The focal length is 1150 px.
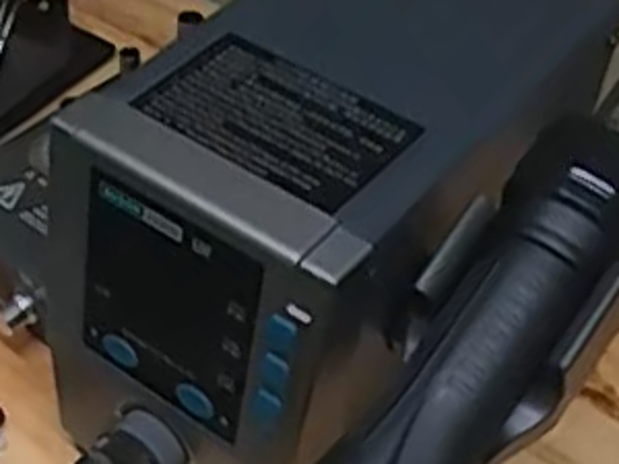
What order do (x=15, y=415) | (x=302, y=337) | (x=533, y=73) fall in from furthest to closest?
(x=15, y=415) > (x=533, y=73) > (x=302, y=337)

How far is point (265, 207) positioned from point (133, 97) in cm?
6.4

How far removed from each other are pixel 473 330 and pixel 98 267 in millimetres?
120

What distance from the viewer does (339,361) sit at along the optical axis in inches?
13.73

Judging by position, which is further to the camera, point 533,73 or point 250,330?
point 533,73

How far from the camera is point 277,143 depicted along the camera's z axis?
0.342 m

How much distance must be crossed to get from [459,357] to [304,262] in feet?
0.174

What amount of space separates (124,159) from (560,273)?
128 mm

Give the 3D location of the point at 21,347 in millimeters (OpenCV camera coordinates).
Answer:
(-124, 50, 485)

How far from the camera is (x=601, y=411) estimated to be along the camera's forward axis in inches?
19.13

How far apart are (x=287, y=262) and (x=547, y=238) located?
76 millimetres

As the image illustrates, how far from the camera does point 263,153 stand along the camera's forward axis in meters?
0.337

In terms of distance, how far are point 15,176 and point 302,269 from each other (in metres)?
0.226

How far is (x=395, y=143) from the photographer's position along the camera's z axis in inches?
13.51

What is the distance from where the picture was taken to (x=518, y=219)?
13.54 inches

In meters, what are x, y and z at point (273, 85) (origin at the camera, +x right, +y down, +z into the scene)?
(-0.011, -0.045, 0.357)

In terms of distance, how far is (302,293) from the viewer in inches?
12.33

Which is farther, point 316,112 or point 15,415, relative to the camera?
point 15,415

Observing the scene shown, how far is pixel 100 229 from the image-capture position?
1.162 ft

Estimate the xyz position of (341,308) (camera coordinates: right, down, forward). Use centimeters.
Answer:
(0.9, 2.1, 32.3)

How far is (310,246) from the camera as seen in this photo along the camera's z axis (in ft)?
1.025

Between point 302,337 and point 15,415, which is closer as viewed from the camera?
point 302,337

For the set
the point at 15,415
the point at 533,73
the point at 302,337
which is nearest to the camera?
the point at 302,337
